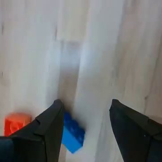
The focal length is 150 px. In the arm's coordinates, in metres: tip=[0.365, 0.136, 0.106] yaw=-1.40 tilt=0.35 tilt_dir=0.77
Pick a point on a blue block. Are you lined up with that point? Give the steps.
Blue block: at (72, 132)
Going straight down, the gripper lands at: (94, 92)
Error right in the image: about -0.026 m
Error up in the image: about -0.050 m
Image right, in the arm's axes = (cos(yaw), sin(yaw)) = (cos(-1.40), sin(-1.40)) = (0.170, -0.985)
Image up, in the arm's axes = (-sin(yaw), cos(yaw)) = (0.985, 0.170)
Move = error right * image right + error up * image up = -0.026 * (0.170, -0.985) + (-0.050) * (0.985, 0.170) = (-0.054, 0.017) m
Target = tip + move = (0.365, 0.136) + (-0.054, 0.017) = (0.311, 0.153) m
Length of the move = sqrt((-0.054)^2 + 0.017^2) = 0.057 m
Lined up (within 0.02 m)? 0.057 >= 0.02, so no
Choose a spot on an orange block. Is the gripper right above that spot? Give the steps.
Orange block: at (17, 124)
Going straight down, the gripper lands at: (94, 92)
Error right in the image: about -0.105 m
Error up in the image: about -0.046 m
Image right, in the arm's axes = (cos(yaw), sin(yaw)) = (cos(-1.40), sin(-1.40)) = (0.170, -0.985)
Image up, in the arm's axes = (-sin(yaw), cos(yaw)) = (0.985, 0.170)
Move = error right * image right + error up * image up = -0.105 * (0.170, -0.985) + (-0.046) * (0.985, 0.170) = (-0.063, 0.096) m
Target = tip + move = (0.365, 0.136) + (-0.063, 0.096) = (0.302, 0.232) m
Length of the move = sqrt((-0.063)^2 + 0.096^2) = 0.115 m
Lined up (within 0.02 m)? 0.115 >= 0.02, so no
